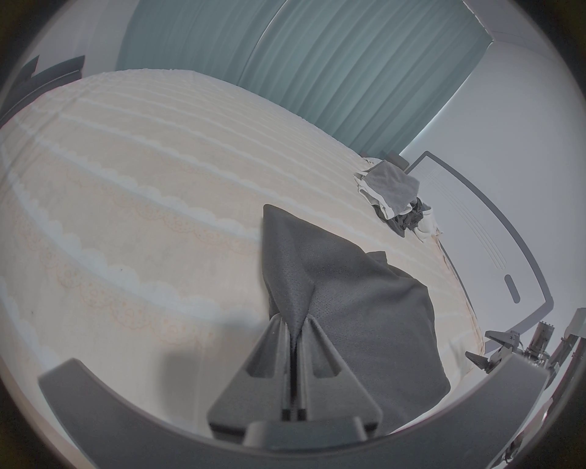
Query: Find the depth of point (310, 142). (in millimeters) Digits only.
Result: 519
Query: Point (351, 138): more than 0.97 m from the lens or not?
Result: yes
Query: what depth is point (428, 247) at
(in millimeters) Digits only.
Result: 578
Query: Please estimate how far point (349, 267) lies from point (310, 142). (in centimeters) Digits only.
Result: 51.7
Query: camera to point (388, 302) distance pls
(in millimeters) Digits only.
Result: 159
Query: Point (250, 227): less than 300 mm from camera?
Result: yes
